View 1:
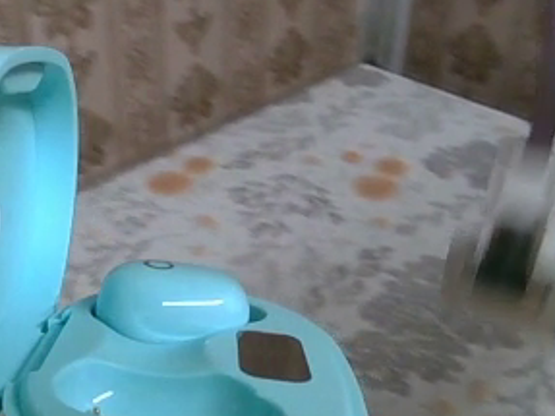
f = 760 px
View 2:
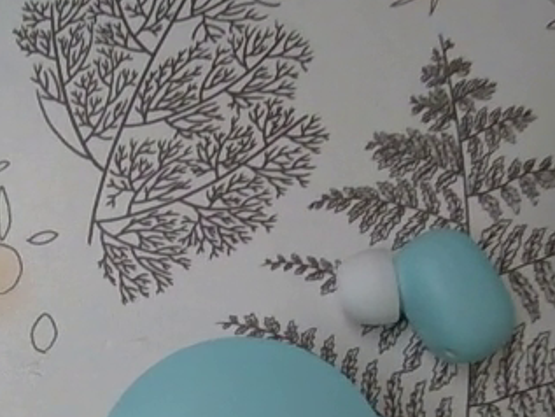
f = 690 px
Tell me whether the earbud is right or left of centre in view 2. right
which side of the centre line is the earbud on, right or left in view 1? left
